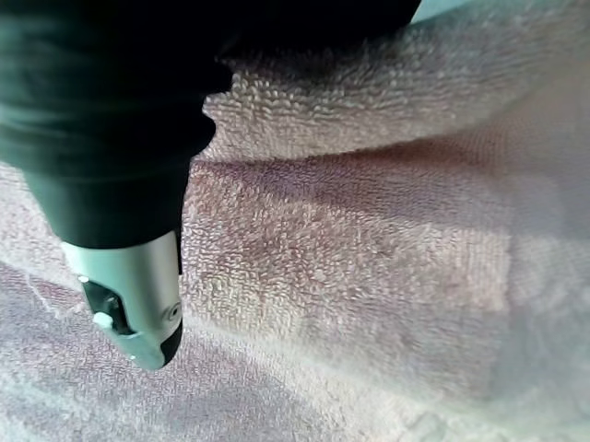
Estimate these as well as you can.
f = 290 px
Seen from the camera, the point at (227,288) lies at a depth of 11.4 cm.
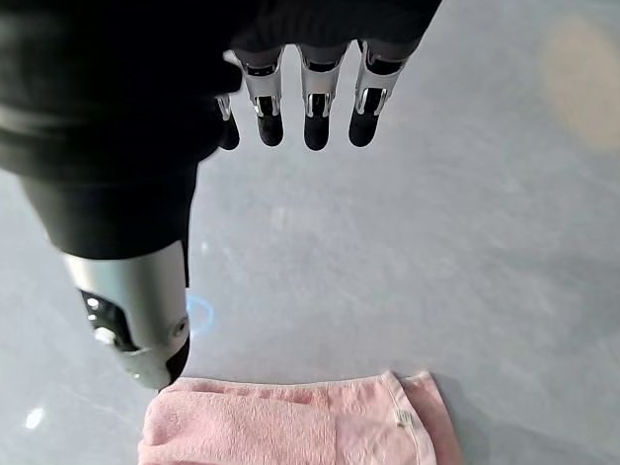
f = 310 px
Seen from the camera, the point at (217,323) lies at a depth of 39.3 cm.
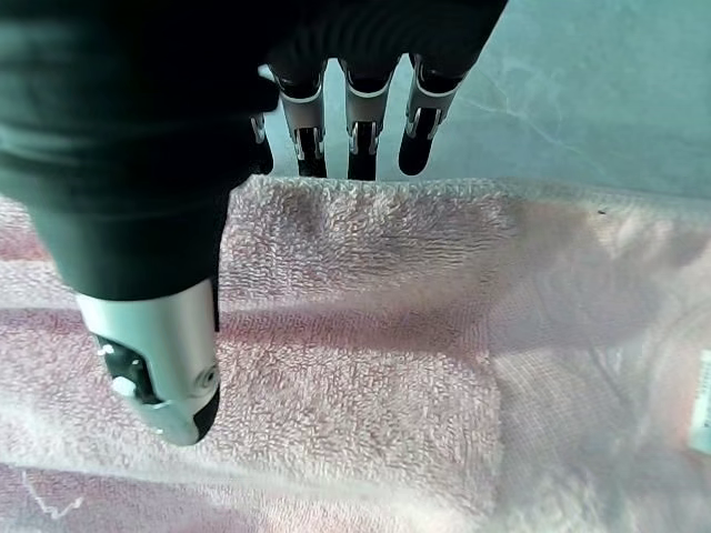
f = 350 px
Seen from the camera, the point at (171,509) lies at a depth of 14.4 cm.
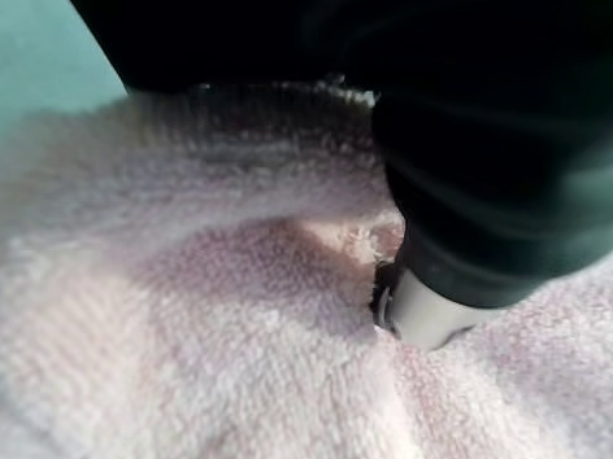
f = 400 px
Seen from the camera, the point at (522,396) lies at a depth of 10.1 cm.
